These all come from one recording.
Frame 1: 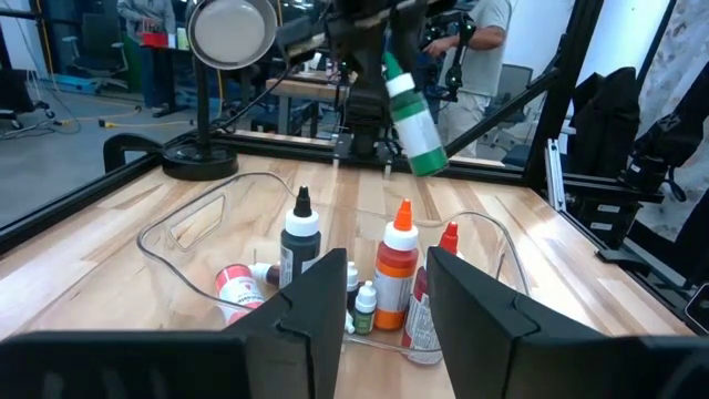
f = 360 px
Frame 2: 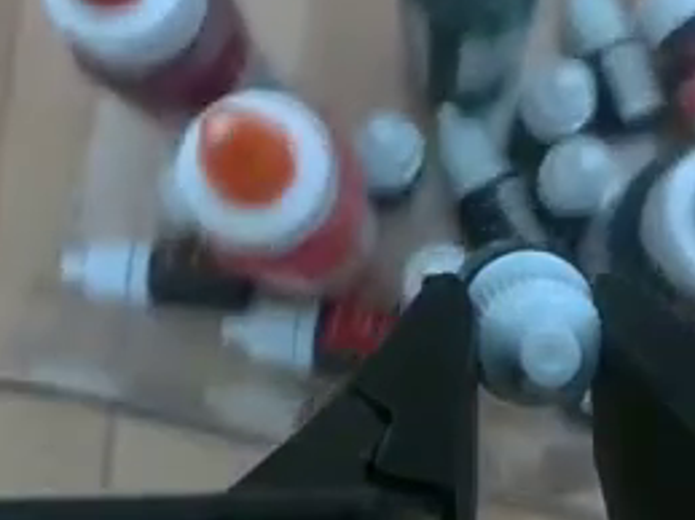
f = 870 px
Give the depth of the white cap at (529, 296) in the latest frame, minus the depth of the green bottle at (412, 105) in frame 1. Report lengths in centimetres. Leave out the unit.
-24.0
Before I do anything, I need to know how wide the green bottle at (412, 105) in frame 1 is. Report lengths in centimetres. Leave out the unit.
3.6
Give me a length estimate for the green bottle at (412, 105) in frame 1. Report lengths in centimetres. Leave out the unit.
12.4
